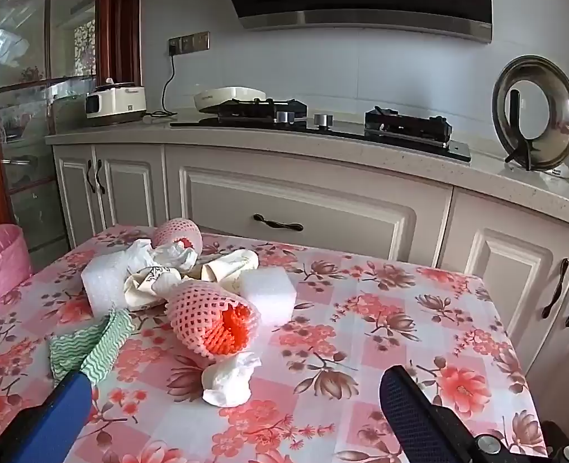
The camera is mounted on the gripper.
Q1. What's the camera depth reading for the surface at x=298, y=341?
A1. Approximately 405 mm.

Q2. So how far away from us is the surface at x=431, y=457 in this picture?
A2. 71 mm from the camera.

Q3. hey which is further back, the surface at x=24, y=170 or the surface at x=3, y=364
A3. The surface at x=24, y=170.

Q4. Between the surface at x=69, y=181 and the surface at x=283, y=143, which is further from where the shot was taken?
A4. The surface at x=69, y=181 is more distant.

Q5. Check whether the distance from the camera to the surface at x=52, y=99 is below 1000 mm. True or false?
A5. False

Q6. Distance between the surface at x=52, y=99 and the surface at x=69, y=181 please
A6. Estimated: 509 mm.

